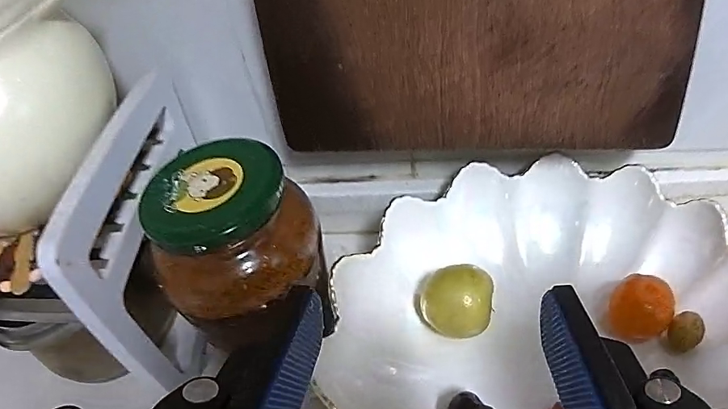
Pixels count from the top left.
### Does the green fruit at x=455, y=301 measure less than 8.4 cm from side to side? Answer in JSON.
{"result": true}

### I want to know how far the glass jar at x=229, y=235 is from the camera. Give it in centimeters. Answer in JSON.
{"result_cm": 21.8}

